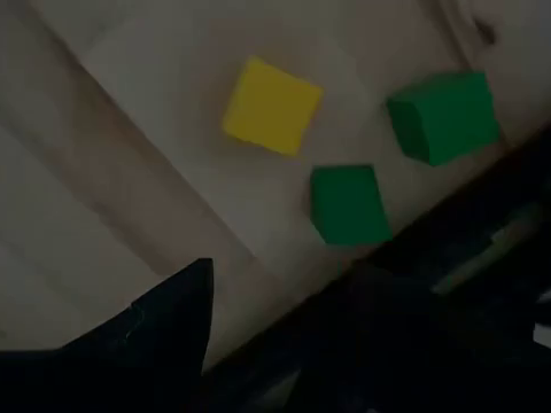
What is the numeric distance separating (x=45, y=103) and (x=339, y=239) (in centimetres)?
14.3

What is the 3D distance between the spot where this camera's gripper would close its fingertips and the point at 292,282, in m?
0.098

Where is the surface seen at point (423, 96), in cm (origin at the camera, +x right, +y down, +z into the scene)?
(6.0, -4.5, 15.9)

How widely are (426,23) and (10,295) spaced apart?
0.240 meters

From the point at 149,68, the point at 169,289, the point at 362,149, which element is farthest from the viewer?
the point at 362,149

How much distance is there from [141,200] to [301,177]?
0.256ft

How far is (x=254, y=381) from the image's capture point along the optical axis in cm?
21.1

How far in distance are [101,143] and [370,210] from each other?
126 mm

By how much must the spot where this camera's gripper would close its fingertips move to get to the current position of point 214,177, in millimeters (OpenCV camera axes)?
(-32, -33, 68)

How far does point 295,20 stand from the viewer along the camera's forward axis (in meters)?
0.159

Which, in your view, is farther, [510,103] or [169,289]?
[510,103]

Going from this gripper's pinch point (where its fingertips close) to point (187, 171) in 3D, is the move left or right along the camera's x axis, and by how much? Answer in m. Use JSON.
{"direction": "left", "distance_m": 0.044}

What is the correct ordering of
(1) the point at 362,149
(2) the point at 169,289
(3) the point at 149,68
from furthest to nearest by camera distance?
(1) the point at 362,149
(3) the point at 149,68
(2) the point at 169,289

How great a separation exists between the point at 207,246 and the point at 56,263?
3.02 inches

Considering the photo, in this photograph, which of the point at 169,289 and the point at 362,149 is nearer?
the point at 169,289

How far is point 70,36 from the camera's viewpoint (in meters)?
0.148

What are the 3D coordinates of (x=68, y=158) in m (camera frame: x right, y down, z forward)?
(-0.095, -0.022, 0.165)

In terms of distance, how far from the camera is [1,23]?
14.3cm

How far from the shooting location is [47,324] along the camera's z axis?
19.2 cm

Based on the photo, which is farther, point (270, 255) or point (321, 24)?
point (270, 255)

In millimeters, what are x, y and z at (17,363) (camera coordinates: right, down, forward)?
(-24, 15, 33)

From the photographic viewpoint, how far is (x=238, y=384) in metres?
0.213

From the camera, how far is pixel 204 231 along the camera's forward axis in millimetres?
187

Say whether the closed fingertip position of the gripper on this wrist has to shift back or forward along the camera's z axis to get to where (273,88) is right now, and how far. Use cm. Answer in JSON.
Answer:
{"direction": "forward", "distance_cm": 3.0}

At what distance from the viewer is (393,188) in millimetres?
193

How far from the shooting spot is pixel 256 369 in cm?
21.2

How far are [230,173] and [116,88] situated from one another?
0.205 feet
